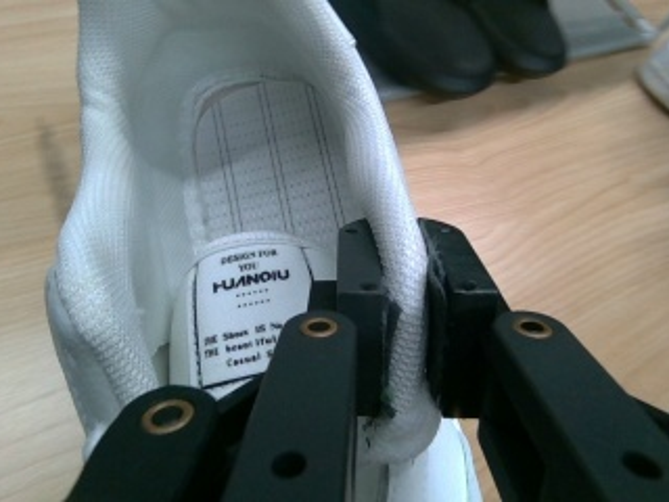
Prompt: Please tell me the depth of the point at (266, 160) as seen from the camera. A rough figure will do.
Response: 17 centimeters

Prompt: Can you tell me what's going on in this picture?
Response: A black robotic gripper is pinching the edge of a white shoe on a light wood-grain surface, with some dark objects blurred in the background.

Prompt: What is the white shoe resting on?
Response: A light wood-grain surface

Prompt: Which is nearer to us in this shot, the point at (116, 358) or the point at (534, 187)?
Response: the point at (116, 358)

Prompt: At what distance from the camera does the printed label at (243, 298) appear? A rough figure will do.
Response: 13 centimeters

